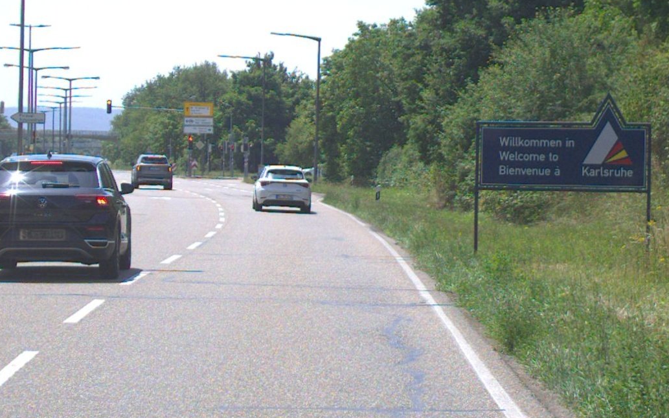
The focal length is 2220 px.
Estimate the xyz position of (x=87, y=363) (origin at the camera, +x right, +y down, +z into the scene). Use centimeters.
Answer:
(-182, 112, 1628)

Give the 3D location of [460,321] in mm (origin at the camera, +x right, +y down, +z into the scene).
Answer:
(1158, 1033, 20556)

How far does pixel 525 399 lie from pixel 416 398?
69cm

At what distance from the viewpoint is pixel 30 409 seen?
13202mm

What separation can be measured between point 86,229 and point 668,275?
7482 millimetres

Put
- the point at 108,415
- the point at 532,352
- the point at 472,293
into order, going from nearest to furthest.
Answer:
the point at 108,415, the point at 532,352, the point at 472,293

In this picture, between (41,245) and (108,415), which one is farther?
(41,245)

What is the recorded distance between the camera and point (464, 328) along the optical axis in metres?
19.9

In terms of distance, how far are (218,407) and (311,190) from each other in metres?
54.6

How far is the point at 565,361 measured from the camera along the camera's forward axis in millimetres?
15547

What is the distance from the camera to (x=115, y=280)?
26425 millimetres

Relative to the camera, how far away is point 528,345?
689 inches

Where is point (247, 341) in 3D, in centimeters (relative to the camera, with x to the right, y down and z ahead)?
(-71, 108, 1819)

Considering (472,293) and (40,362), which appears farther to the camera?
(472,293)

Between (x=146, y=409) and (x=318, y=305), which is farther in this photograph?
(x=318, y=305)

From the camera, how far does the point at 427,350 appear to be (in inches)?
700

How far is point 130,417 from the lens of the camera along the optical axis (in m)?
13.0

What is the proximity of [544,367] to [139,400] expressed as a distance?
371 centimetres

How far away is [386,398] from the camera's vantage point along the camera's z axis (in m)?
14.1

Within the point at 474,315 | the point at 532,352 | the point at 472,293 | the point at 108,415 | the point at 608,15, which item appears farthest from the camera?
the point at 608,15

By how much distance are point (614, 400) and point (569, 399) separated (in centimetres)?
104

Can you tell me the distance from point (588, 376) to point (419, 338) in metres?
4.31

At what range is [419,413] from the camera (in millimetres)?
13383
